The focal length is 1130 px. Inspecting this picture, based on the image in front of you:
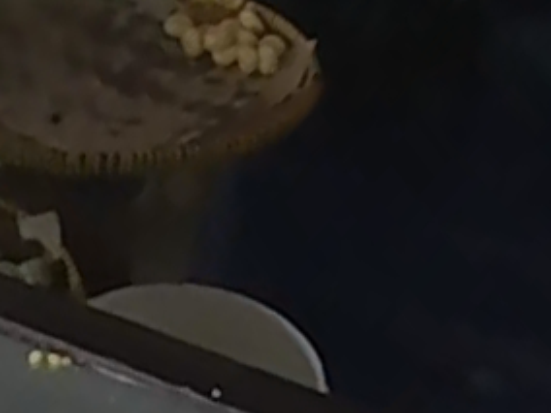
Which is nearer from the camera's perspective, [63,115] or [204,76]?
[63,115]

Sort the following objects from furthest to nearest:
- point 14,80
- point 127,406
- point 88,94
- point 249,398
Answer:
point 14,80 → point 88,94 → point 249,398 → point 127,406

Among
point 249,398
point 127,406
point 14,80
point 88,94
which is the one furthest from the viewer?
point 14,80

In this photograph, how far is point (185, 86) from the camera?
157.9 centimetres

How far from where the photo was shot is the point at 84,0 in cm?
167.9

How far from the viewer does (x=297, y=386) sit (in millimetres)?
1191

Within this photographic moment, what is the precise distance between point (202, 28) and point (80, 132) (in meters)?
0.326

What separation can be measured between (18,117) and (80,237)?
0.561 feet

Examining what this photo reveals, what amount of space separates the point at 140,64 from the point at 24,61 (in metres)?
0.161

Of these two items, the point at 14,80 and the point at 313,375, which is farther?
the point at 14,80

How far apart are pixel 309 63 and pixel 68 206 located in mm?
380

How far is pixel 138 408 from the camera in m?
0.621

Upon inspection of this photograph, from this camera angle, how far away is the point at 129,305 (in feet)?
4.000

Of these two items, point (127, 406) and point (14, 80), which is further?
point (14, 80)

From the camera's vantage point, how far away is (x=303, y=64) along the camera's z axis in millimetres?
1547

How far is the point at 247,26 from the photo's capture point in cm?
162.9

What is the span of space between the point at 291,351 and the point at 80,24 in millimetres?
670

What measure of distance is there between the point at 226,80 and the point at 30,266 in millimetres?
454

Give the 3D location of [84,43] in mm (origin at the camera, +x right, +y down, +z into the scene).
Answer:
(-276, -235, 1635)

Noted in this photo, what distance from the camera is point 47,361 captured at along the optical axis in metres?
0.647

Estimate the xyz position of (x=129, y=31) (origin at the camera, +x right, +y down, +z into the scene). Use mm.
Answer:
(-213, -254, 1646)

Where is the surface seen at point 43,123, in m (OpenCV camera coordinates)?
(-0.287, -0.103, 1.403)

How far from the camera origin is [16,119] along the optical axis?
1.407 meters
